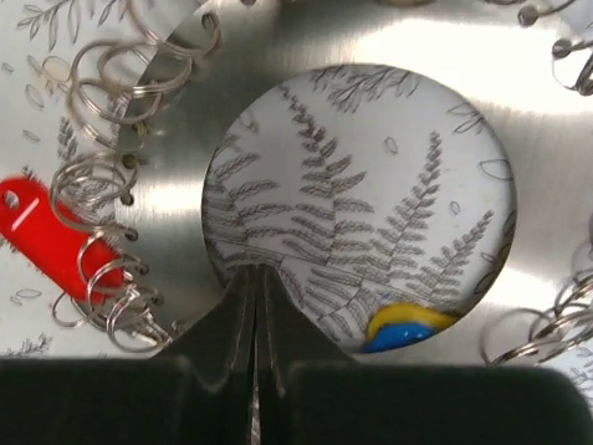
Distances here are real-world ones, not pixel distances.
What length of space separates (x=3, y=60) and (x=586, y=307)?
18.2cm

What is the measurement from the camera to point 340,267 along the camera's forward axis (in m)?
0.149

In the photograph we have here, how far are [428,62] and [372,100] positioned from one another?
0.64 inches

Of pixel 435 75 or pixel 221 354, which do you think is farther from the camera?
pixel 435 75

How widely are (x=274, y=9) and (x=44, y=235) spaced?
9.7cm

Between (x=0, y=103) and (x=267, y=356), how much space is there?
0.363ft

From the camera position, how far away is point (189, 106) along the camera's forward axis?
0.429 ft

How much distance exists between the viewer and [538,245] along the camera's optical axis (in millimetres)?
143

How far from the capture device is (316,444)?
0.109 feet

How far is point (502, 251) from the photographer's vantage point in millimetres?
145

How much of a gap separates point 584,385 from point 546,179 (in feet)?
0.241

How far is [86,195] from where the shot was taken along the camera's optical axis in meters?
0.143

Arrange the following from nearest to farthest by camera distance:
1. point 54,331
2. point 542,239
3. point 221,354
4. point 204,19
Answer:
point 221,354, point 204,19, point 542,239, point 54,331

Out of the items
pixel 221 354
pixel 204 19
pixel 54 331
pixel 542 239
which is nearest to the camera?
pixel 221 354

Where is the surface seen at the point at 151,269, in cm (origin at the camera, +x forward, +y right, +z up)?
(15.3, -4.6, -1.5)

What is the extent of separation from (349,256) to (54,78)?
3.88 inches

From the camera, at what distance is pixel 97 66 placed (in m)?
0.128

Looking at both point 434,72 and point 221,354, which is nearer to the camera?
point 221,354

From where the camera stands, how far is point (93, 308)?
0.523 ft

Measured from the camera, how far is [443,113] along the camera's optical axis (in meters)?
0.129

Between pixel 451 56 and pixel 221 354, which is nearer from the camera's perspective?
pixel 221 354

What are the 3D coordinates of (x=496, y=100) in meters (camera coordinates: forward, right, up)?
(0.127, 0.051, 0.031)

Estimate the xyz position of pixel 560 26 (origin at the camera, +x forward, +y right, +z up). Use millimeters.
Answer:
(120, 63, 47)
